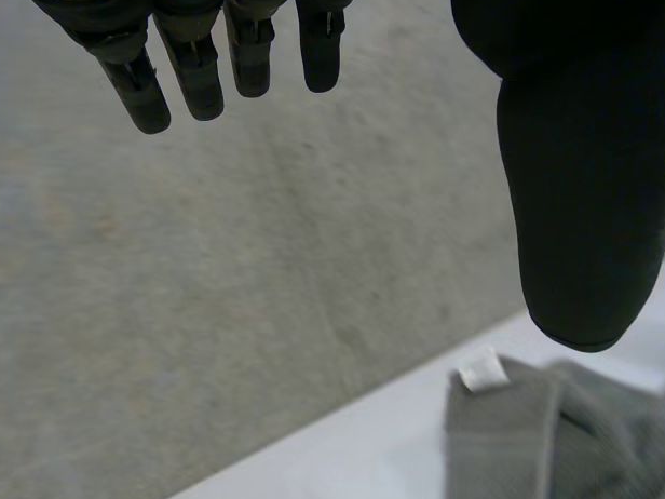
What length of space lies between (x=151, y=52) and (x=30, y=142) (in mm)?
209

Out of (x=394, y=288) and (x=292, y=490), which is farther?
(x=394, y=288)

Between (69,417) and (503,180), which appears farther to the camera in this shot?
(503,180)

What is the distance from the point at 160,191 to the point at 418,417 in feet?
1.657

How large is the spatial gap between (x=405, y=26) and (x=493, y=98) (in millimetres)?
215

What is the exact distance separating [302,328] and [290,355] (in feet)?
0.154

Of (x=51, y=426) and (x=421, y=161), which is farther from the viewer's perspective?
(x=421, y=161)

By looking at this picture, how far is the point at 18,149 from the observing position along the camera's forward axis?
571 mm

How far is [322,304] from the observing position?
2.290 ft

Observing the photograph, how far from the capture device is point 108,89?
604mm

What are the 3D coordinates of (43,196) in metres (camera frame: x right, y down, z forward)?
(-0.395, -0.073, 0.579)

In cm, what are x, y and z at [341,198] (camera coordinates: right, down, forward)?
(1.5, -8.5, 70.7)

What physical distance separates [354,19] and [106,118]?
42.7 cm

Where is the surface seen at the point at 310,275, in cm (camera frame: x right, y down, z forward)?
(-3.6, 4.3, 69.2)

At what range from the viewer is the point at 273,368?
26.56 inches

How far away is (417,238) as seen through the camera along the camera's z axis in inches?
29.47

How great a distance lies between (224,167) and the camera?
652mm

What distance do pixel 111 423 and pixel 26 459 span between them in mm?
110

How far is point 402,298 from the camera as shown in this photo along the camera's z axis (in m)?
0.740

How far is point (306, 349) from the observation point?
69.0 cm

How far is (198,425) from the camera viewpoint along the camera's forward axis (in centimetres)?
64.1
